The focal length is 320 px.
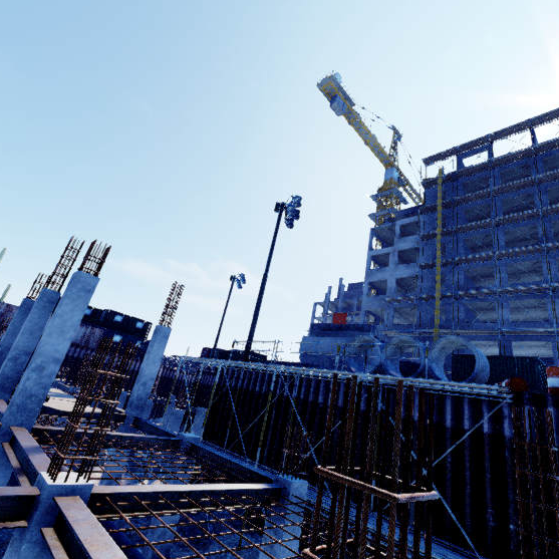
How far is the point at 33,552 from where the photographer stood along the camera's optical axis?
4.44 meters

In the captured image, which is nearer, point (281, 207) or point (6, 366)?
point (6, 366)

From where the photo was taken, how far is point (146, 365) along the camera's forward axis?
50.9ft

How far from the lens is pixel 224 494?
6.64m

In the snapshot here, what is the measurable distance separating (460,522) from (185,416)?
2968 cm

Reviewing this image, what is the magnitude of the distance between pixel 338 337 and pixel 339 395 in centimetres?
544

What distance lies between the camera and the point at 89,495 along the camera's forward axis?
16.1 ft

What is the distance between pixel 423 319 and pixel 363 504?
37934 mm

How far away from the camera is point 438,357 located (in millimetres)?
11738

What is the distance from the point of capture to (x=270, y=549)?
738cm

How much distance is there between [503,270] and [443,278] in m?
7.50

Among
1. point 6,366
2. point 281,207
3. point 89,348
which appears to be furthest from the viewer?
point 89,348

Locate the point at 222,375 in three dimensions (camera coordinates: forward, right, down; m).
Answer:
(18.62, -3.23, 5.48)

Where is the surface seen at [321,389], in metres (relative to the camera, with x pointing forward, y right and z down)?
(13.37, 1.77, 4.56)

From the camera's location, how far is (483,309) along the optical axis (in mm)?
35114

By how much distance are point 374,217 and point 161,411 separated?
160ft

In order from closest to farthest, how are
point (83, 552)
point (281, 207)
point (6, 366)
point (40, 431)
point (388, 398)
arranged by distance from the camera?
point (388, 398)
point (83, 552)
point (40, 431)
point (6, 366)
point (281, 207)

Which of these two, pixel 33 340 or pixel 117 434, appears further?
pixel 33 340

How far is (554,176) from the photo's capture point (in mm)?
30985

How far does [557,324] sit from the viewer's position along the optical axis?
2710 centimetres

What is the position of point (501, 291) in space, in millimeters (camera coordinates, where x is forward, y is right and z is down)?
(29783, 21116, 1125)

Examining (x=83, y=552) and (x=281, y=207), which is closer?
(x=83, y=552)

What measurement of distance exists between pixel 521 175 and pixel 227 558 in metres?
45.1
